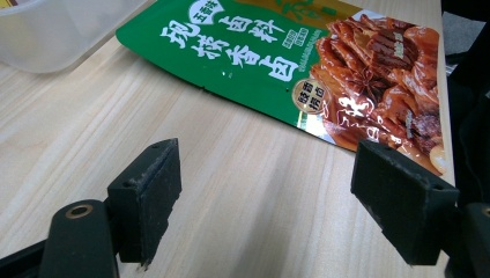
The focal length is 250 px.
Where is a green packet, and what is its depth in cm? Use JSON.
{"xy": [327, 65], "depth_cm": 18.3}
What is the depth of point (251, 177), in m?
0.15
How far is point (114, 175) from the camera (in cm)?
13.8
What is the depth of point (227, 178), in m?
0.14
